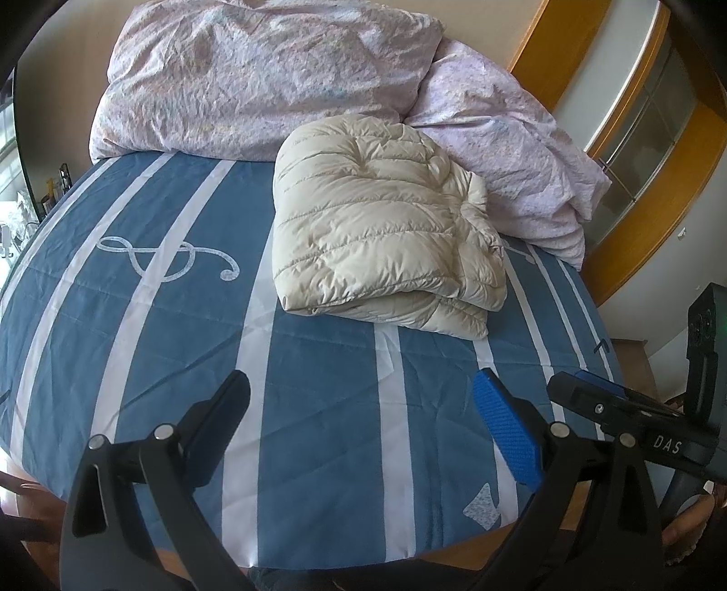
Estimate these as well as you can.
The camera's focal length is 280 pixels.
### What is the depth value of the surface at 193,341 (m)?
0.218 m.

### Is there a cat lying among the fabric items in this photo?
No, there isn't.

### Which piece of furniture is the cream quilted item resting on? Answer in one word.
Bed

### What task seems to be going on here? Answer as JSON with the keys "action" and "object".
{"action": "folding", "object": "cream quilted item"}

